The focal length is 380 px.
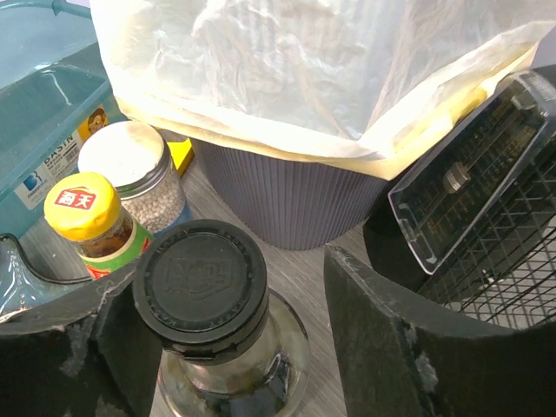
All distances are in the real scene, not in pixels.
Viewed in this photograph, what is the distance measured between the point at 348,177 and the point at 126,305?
0.683 ft

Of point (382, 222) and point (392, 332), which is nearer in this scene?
point (392, 332)

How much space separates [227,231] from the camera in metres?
0.09

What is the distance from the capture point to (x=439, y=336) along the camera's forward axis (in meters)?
0.06

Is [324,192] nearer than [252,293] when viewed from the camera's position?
No

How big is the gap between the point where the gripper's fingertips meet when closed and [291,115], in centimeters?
6.3

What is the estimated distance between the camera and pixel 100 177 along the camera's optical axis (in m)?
0.17

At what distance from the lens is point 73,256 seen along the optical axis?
359 mm

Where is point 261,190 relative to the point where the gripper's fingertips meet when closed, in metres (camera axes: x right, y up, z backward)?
(-0.002, 0.031, -0.144)

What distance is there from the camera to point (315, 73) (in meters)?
0.15

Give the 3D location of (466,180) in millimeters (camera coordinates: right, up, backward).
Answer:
(119, 18, -245)

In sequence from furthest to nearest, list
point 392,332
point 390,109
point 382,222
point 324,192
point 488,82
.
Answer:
point 382,222 > point 324,192 > point 488,82 > point 390,109 > point 392,332

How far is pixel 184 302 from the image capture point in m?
0.08

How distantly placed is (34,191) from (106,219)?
0.774 feet

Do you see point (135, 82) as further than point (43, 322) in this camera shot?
Yes

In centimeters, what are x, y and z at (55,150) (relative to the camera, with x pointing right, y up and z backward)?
(-21.0, 5.5, -34.1)

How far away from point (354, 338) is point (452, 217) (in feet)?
0.62

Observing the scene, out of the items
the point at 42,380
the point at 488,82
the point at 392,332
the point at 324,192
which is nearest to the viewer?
the point at 42,380

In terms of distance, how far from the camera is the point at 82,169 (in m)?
0.23

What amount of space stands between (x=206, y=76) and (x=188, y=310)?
0.430 feet

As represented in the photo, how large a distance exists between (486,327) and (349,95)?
0.10 metres

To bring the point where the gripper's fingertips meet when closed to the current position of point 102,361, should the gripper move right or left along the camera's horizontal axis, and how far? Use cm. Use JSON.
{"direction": "left", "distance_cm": 2.6}

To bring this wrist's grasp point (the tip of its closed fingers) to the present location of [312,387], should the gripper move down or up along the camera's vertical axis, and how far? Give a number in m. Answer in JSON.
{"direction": "down", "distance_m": 0.125}

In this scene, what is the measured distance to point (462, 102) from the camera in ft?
0.62

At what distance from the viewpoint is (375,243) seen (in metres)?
0.34

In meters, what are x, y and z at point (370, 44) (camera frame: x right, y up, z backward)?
(0.031, 0.056, -0.129)

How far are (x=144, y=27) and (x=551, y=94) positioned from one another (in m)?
0.20
